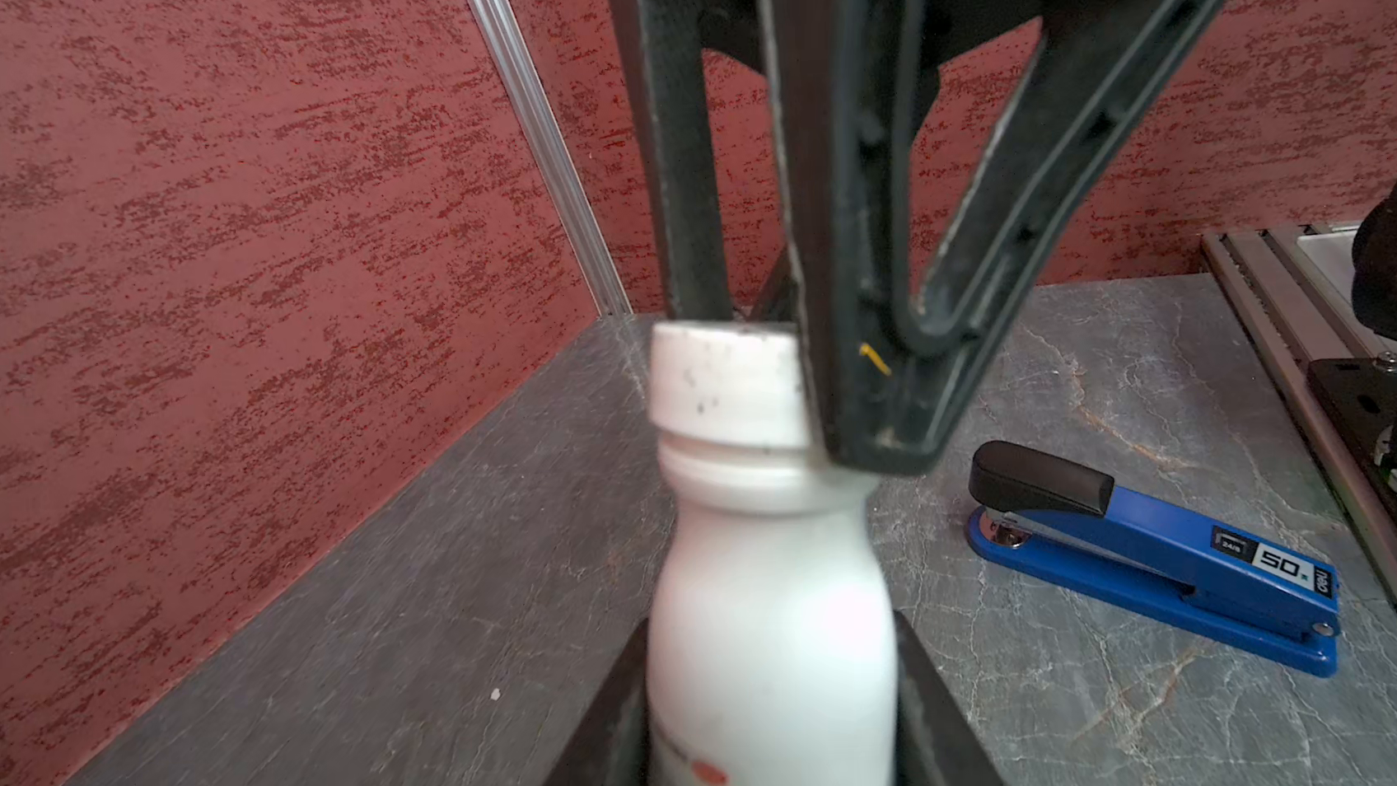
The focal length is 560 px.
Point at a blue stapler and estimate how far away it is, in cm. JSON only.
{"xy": [1158, 564], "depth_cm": 25.2}
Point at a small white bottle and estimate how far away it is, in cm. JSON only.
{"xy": [771, 608], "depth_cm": 6.4}
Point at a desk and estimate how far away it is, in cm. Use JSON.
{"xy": [369, 652], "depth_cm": 37.9}
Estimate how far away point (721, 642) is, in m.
0.06
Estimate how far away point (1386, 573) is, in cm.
25.1
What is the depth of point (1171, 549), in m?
0.24
